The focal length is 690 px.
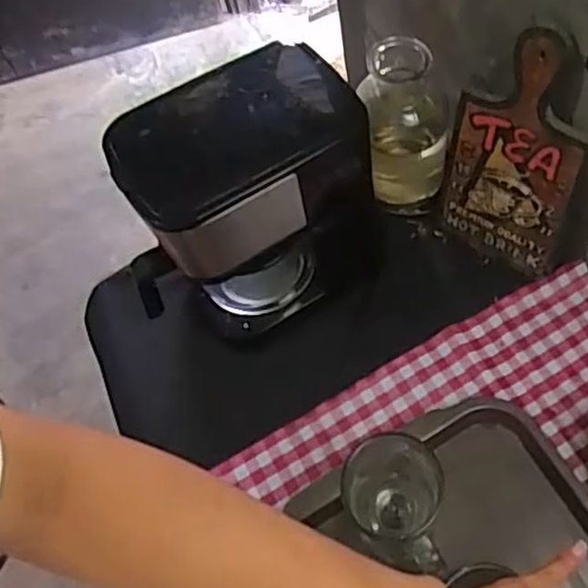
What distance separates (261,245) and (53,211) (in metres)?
1.175

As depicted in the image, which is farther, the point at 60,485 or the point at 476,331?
the point at 476,331

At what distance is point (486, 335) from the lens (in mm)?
702

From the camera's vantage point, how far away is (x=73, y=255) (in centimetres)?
156.6

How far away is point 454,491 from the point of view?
25.38 inches

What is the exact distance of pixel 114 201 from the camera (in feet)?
5.297

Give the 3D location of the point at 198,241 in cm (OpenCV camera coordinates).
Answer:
(-6.9, -4.4, 55.0)

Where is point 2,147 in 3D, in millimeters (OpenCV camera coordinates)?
(-662, -356, 1712)

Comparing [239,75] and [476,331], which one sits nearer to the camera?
[239,75]

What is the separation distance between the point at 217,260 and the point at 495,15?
0.355m

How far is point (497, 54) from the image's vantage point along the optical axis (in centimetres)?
64.9

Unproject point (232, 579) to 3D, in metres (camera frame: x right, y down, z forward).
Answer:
(-0.027, 0.142, 0.388)

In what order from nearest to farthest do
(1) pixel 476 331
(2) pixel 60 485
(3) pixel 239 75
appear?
(2) pixel 60 485, (3) pixel 239 75, (1) pixel 476 331

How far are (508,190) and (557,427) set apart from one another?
23.3 centimetres

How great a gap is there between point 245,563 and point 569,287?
1.529 feet

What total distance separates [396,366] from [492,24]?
0.358 meters

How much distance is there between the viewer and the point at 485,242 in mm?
726

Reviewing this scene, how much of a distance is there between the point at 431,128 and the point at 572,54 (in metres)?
0.220

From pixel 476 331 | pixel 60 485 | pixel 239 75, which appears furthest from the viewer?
pixel 476 331

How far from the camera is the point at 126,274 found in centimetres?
78.3

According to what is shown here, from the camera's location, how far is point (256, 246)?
587mm

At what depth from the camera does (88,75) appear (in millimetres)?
1770
